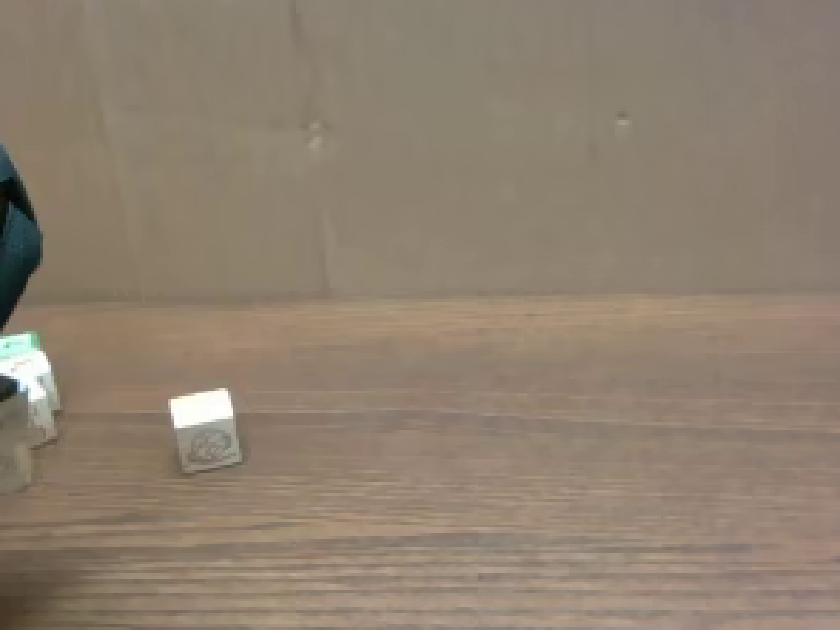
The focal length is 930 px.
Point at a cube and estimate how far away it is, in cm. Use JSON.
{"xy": [203, 420], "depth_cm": 46.0}
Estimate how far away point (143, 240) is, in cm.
67.7
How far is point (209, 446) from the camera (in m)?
0.47
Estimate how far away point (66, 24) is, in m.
0.62
